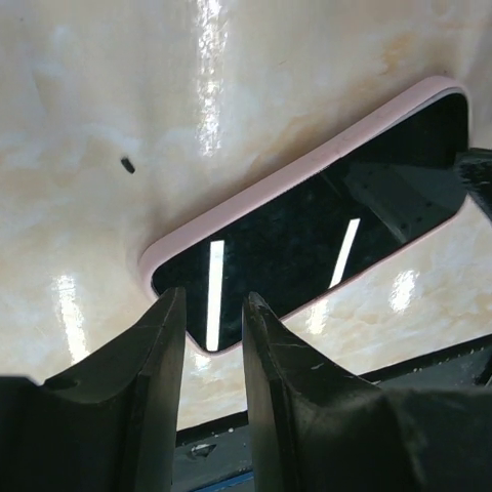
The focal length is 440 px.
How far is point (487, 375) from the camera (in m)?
0.362
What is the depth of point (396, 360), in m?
0.309
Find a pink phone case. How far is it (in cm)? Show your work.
Pixel: (434, 87)
Endpoints: (142, 279), (446, 78)
Size in pixels = √((446 - 142)² + (279 - 78)²) = 364 px
Physical size ≈ 14.3 cm
Distance = focal length × physical size / size in pixels = 440 × 14.3 / 364 = 17.3 cm
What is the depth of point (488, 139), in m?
0.211
